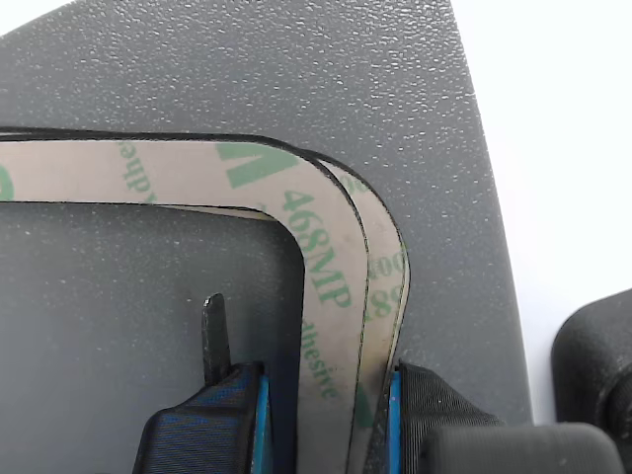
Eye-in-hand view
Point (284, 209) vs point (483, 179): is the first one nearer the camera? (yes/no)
yes

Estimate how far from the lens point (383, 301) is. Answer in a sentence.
Relative to the camera, point (383, 301) sits at a depth of 126 mm.

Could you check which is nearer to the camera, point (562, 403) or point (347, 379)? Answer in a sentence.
When point (562, 403) and point (347, 379) are compared by distance to the camera, the closer is point (347, 379).

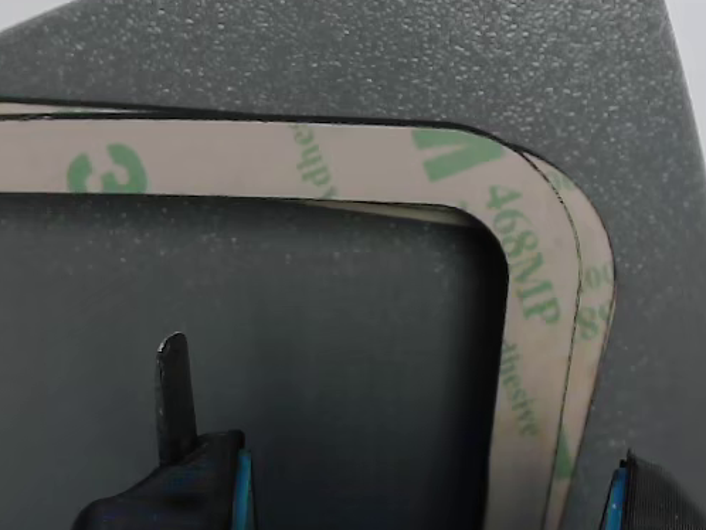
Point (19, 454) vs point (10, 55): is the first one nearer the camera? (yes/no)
no

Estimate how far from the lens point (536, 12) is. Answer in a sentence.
Relative to the camera, point (536, 12) sits at a depth of 150 mm.

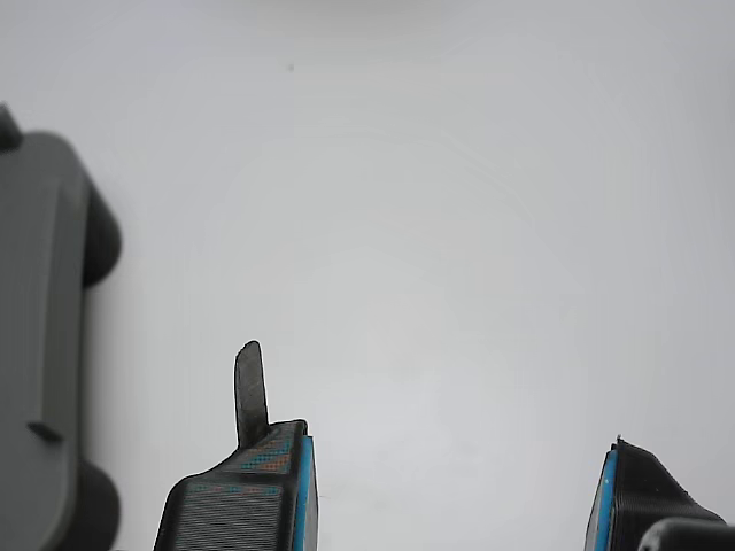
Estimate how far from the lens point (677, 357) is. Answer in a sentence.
Relative to the camera, point (677, 357) sits at a depth of 293 mm.

